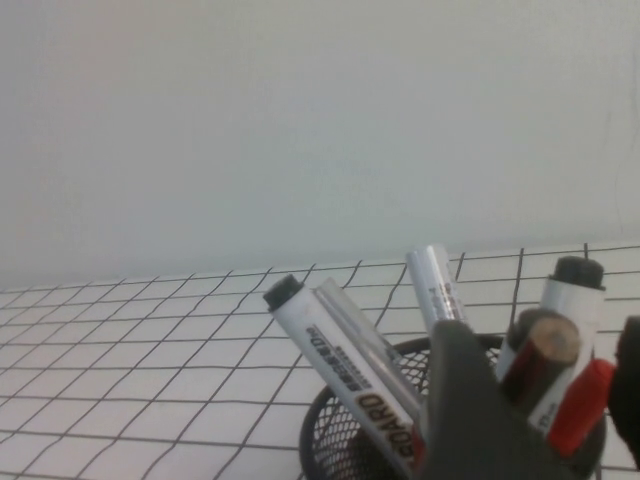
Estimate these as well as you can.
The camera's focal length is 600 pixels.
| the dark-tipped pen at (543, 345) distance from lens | 128 mm |
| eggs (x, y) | not in view |
